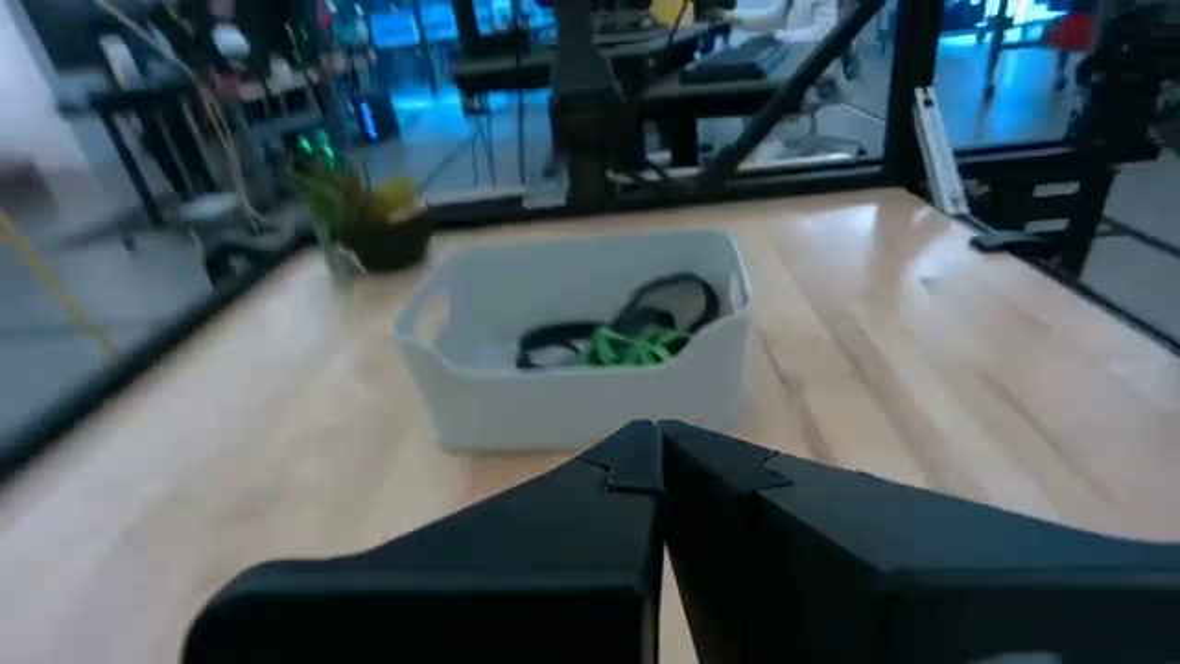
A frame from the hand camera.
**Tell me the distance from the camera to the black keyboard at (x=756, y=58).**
111 cm

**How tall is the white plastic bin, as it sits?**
7 cm

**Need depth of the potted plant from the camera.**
59 cm

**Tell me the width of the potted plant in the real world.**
11 cm

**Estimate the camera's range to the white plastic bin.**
41 cm

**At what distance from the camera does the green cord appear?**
38 cm

